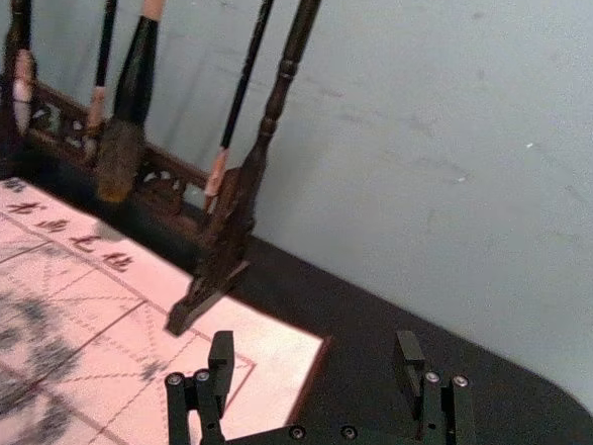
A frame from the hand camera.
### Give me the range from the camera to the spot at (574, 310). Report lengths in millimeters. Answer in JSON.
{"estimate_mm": 377}

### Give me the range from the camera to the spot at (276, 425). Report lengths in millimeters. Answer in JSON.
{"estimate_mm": 260}

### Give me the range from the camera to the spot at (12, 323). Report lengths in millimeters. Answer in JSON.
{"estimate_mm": 258}

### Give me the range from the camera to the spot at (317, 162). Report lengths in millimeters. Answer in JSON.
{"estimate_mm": 405}

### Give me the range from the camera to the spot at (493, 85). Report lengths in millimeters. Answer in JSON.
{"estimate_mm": 334}

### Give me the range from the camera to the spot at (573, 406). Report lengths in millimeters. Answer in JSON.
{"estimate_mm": 377}

